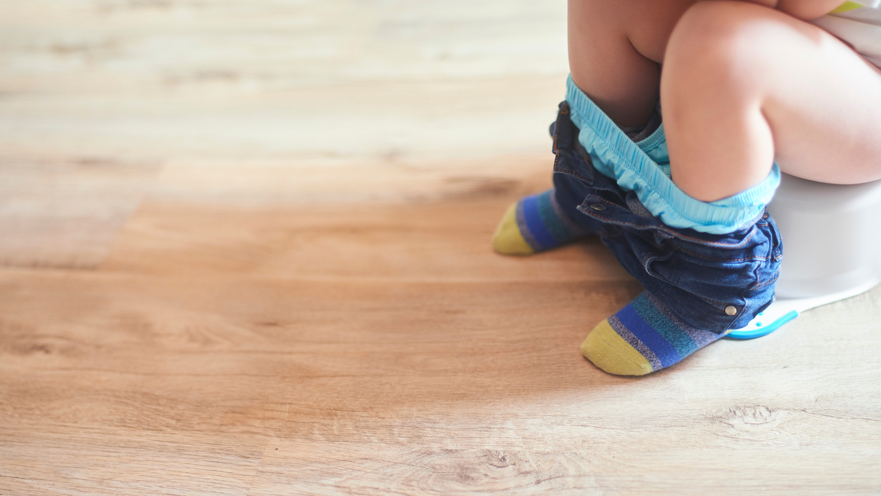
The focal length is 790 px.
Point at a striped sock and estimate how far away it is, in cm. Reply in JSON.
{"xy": [643, 339], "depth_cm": 67.6}
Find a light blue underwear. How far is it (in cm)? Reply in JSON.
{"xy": [656, 173], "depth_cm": 62.4}
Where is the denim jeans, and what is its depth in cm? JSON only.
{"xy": [668, 248], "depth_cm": 64.7}
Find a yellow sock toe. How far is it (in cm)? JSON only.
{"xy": [613, 352], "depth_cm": 68.2}
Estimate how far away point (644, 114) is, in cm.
69.5
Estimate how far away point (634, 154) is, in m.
0.644
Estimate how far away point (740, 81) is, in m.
0.542
